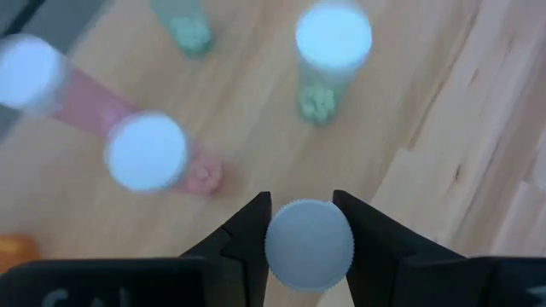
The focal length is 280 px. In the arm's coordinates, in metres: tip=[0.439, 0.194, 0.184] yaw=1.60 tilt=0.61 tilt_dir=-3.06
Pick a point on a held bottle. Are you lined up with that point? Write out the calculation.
Held bottle: at (309, 245)
Where the gripper would land if lowered vertically: (301, 204)
Offset right in the picture ≈ 0.001 m
Offset up in the picture ≈ -0.015 m
Picture right, in the arm's axes = (cos(yaw), sin(yaw)) = (cos(1.60), sin(1.60)) = (-0.029, 1.000)
Picture up, in the arm's axes = (-sin(yaw), cos(yaw)) = (-1.000, -0.029)
Move = offset right × picture right + offset up × picture up = 0.001 × (-0.029, 1.000) + (-0.015) × (-1.000, -0.029) = (0.015, 0.001) m
Target = tip + move = (0.439, 0.194) + (0.015, 0.001) = (0.454, 0.195) m
Distance to move = √(0.015² + 0.001²) = 0.015 m
Lined up (within 0.02 m)? 0.015 < 0.02, so yes
